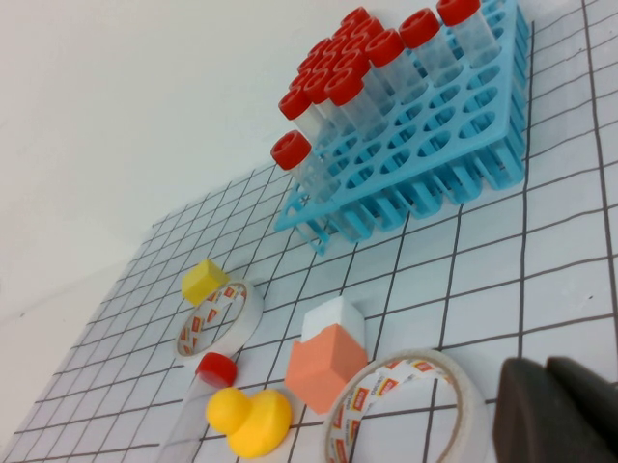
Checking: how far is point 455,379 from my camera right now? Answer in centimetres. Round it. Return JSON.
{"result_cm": 29}

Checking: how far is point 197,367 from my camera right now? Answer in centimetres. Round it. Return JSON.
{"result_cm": 46}

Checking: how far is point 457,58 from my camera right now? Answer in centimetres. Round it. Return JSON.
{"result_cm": 46}

